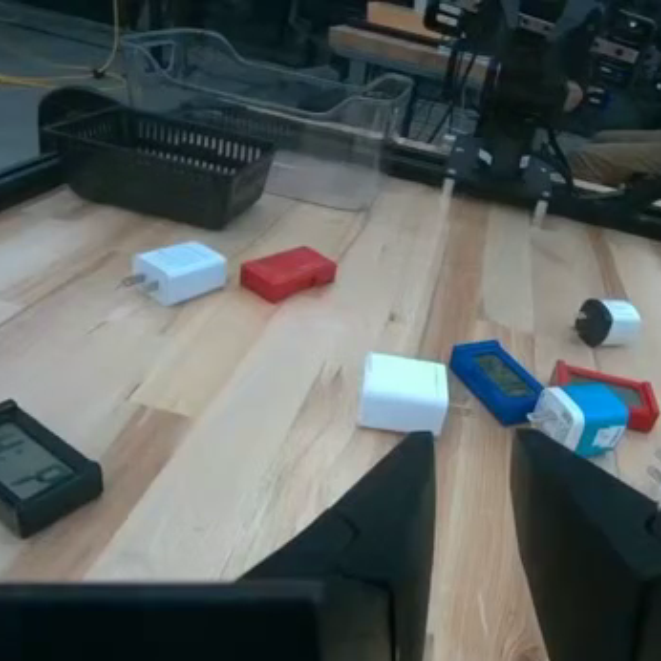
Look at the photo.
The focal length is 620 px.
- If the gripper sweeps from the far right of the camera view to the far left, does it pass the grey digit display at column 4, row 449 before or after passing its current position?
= after
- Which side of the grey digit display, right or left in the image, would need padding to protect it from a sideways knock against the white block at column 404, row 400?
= right
